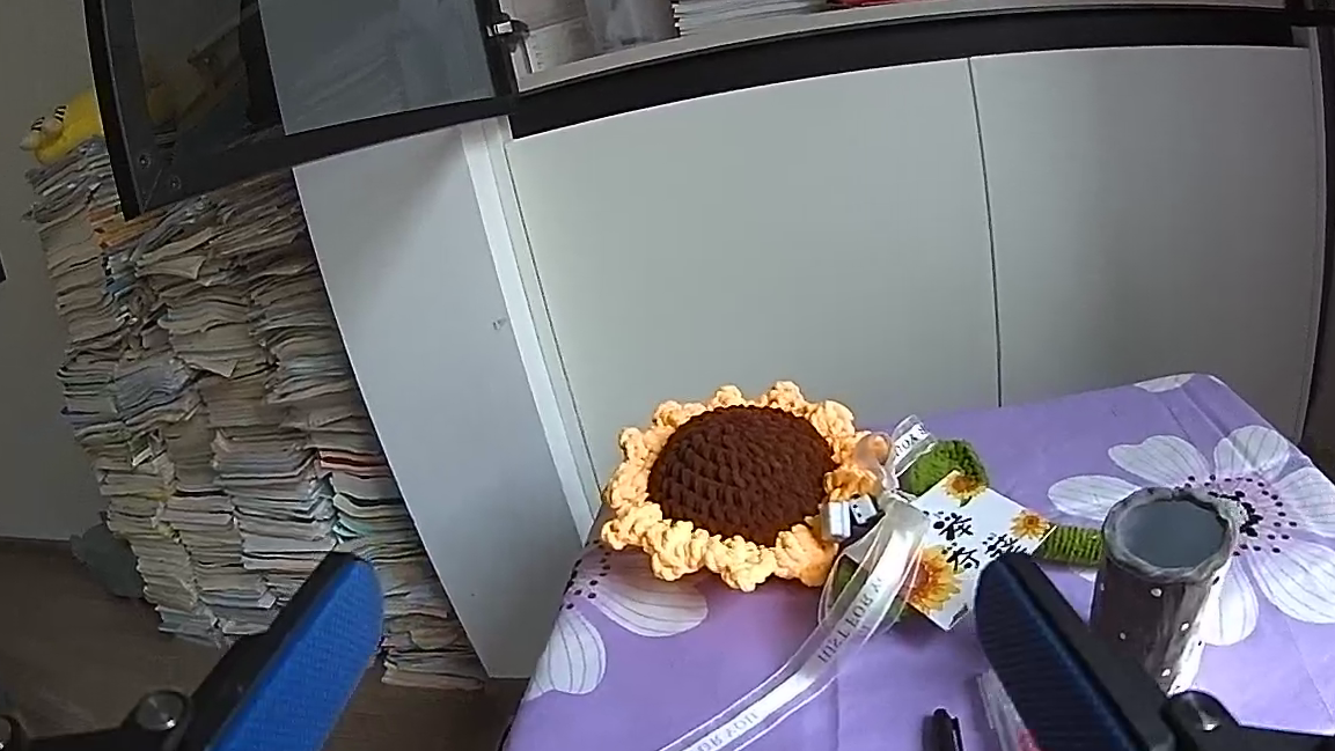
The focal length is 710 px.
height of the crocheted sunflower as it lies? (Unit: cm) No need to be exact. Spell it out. nine centimetres
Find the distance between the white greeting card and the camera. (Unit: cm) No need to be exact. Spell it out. forty-two centimetres
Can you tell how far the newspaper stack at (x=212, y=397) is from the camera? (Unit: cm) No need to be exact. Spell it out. ninety-nine centimetres
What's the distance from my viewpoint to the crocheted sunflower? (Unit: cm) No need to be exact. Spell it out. forty-six centimetres
